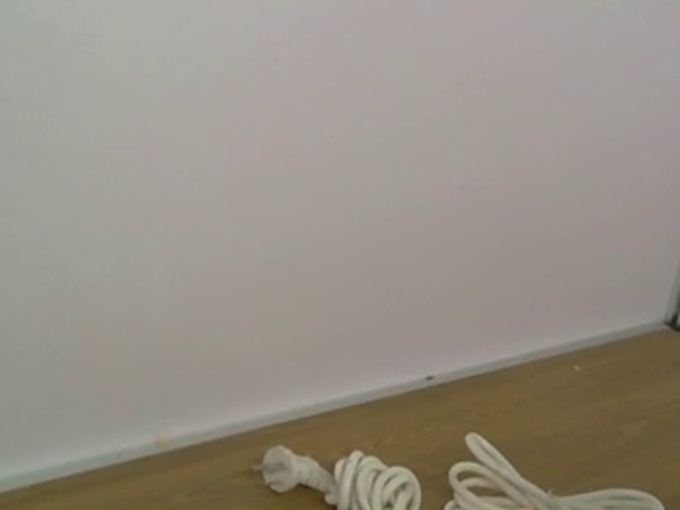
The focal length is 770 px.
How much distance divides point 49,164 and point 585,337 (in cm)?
60.4

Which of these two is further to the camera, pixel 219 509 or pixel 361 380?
pixel 361 380

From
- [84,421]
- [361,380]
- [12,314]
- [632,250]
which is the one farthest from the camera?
[632,250]

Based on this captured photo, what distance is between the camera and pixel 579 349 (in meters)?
0.821

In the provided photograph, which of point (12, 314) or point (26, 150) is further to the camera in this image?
point (12, 314)

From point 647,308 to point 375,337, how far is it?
1.291 feet

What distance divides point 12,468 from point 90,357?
0.106 m

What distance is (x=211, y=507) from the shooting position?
573mm

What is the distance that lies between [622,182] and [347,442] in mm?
410

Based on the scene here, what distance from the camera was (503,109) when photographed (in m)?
0.690

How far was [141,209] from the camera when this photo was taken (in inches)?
22.78

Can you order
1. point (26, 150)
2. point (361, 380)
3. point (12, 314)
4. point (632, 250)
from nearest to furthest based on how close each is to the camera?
1. point (26, 150)
2. point (12, 314)
3. point (361, 380)
4. point (632, 250)

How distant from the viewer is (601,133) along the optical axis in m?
0.756

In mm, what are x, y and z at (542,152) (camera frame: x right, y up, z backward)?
(197, 99, -731)

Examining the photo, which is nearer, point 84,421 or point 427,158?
point 84,421

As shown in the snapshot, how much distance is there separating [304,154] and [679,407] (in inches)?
17.47

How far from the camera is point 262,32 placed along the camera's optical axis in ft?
1.858

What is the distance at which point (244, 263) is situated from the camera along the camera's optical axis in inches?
24.95

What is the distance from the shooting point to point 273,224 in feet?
2.073

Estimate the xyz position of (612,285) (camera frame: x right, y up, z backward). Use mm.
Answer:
(318, -35, -859)

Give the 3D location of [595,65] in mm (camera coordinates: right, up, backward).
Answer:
(245, 182, -718)

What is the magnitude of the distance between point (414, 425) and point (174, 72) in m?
0.354

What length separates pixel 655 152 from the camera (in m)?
0.804
